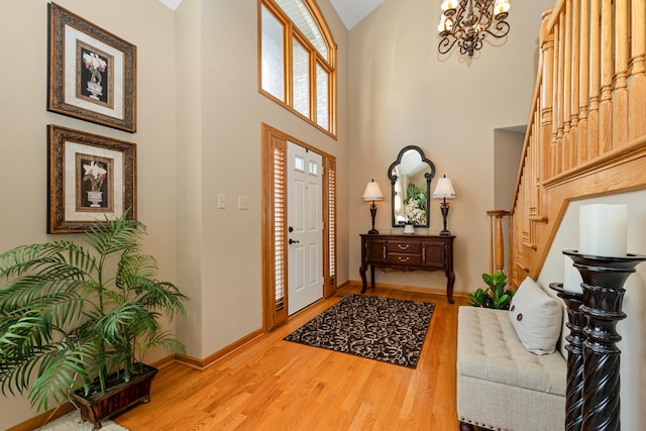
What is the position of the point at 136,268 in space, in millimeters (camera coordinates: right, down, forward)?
(-1261, 362, 1986)

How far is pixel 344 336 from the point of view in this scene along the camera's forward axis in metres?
2.82

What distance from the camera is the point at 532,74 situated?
12.6ft

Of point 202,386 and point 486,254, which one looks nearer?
point 202,386

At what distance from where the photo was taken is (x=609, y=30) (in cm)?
107

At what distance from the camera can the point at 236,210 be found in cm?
262

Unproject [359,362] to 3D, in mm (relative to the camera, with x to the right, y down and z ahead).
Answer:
(293, 1172, 2334)

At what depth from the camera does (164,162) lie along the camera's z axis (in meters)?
2.35

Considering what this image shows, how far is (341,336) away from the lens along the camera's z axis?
9.27 ft

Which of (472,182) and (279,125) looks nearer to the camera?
(279,125)

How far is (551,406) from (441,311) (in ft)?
7.36

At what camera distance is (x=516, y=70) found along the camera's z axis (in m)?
3.92

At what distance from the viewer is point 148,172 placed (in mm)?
2244

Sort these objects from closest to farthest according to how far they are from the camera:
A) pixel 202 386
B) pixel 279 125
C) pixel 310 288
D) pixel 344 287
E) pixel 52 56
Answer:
pixel 52 56 → pixel 202 386 → pixel 279 125 → pixel 310 288 → pixel 344 287

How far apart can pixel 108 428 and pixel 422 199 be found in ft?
13.5

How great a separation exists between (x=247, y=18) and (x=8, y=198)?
2.35 m

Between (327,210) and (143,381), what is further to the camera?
(327,210)

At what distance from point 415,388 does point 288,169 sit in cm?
240

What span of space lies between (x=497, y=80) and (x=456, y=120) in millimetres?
699

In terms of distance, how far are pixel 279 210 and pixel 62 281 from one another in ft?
6.08

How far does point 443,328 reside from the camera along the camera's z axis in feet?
9.94

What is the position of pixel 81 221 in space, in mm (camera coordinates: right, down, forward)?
(-1510, 38, 1833)

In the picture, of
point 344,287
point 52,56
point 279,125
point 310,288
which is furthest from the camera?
point 344,287
